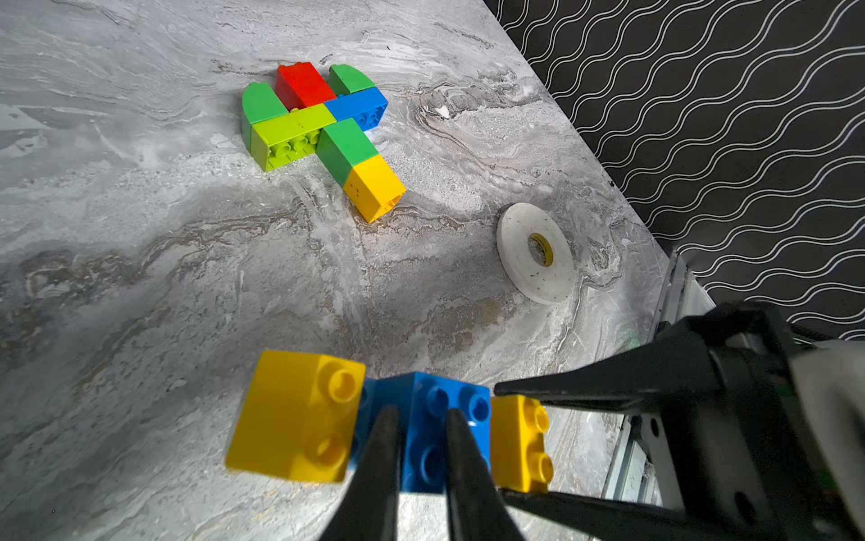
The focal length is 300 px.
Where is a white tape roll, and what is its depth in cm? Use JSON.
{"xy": [545, 280], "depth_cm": 34.9}
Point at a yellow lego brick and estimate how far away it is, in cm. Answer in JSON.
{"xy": [298, 415], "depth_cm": 9.0}
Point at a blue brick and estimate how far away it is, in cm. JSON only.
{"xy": [425, 395], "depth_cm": 9.6}
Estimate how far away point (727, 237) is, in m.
0.526
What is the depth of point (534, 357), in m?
0.312
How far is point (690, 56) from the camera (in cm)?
45.9
